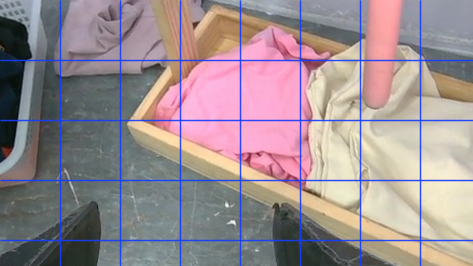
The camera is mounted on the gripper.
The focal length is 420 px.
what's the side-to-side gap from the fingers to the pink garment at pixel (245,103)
0.073 m right
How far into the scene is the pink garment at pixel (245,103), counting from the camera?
0.543 m
